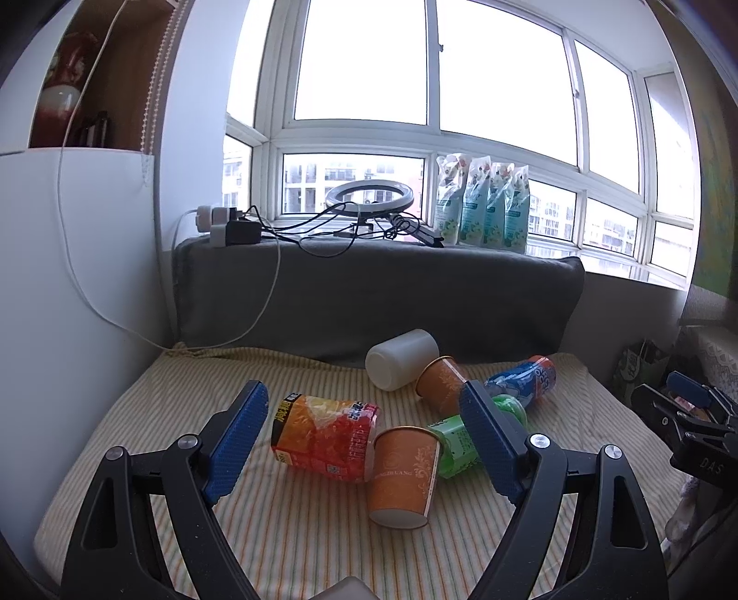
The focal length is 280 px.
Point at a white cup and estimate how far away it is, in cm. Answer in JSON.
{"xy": [395, 361], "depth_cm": 38.1}
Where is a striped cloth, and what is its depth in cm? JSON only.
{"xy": [298, 530], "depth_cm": 19.3}
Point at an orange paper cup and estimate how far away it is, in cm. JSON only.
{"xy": [406, 453], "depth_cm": 22.4}
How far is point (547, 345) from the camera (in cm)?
53.2
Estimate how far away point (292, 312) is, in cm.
47.8
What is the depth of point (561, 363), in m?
0.456
